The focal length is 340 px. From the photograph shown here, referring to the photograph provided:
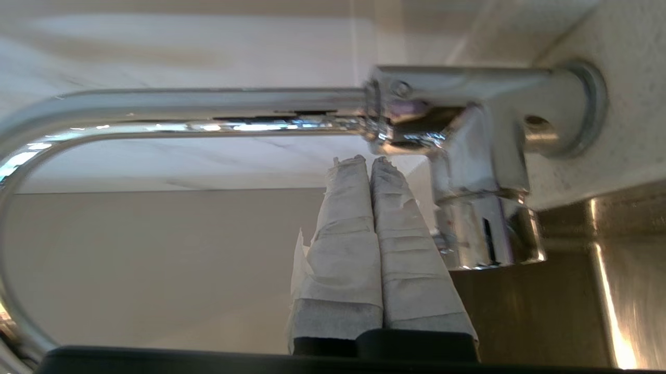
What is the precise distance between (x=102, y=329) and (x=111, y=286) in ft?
0.212

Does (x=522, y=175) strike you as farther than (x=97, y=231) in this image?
No

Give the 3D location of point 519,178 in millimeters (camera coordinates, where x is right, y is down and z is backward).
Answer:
(88, -4, -157)

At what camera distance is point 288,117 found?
0.534ft

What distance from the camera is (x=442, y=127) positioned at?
0.167 meters

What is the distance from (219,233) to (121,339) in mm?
220

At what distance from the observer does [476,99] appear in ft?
0.536

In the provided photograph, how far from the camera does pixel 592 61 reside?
16.3 centimetres

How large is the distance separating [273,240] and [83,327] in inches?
12.82

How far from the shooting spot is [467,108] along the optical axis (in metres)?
0.164

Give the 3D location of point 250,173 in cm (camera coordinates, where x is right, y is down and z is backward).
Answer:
(-12.5, -2.2, -49.4)

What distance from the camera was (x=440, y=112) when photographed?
6.45 inches

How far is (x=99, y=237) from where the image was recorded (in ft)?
1.809

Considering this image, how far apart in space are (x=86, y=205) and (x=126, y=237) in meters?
0.090

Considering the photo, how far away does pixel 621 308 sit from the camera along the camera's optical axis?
377mm

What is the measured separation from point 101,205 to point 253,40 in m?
0.510

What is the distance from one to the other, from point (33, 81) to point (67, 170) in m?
0.266

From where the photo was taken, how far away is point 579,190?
18.0 cm

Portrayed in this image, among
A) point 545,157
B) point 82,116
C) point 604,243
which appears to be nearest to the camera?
point 82,116

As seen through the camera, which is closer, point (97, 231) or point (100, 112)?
point (100, 112)

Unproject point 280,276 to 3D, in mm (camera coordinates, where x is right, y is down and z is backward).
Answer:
(-89, 146, -555)

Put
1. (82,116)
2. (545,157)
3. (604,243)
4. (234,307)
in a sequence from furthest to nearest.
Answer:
(234,307) > (604,243) > (545,157) > (82,116)

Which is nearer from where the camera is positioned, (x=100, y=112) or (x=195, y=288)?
(x=100, y=112)
